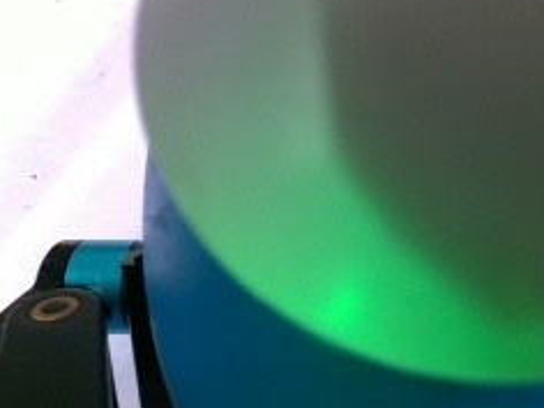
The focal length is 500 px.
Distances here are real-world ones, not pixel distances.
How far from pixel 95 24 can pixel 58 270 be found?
199 millimetres

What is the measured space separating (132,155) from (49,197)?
41 mm

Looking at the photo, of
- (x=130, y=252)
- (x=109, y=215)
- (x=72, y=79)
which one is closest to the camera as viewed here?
(x=130, y=252)

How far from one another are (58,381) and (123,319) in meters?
0.026

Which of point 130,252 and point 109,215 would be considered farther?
point 109,215

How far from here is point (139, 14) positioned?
0.835 ft

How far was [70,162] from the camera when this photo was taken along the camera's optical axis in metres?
0.234

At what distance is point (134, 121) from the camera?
0.778 ft

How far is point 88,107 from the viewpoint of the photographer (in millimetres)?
242

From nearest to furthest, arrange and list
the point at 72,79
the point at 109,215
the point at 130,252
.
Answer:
the point at 130,252
the point at 109,215
the point at 72,79

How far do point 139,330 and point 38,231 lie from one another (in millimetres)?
157

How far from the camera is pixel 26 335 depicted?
0.073 m

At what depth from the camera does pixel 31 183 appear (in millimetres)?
233

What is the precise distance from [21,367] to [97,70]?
20.6cm

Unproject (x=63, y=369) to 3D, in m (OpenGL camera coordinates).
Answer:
(-0.027, -0.021, -0.066)

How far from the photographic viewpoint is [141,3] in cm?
25.6

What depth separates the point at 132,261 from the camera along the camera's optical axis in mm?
92

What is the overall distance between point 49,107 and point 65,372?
20.6cm

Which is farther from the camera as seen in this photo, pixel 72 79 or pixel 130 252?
pixel 72 79

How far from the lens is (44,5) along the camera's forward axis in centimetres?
26.1

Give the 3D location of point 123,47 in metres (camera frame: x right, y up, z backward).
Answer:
(-0.072, 0.077, -0.250)

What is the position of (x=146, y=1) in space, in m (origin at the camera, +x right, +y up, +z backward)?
(-0.063, 0.102, -0.256)
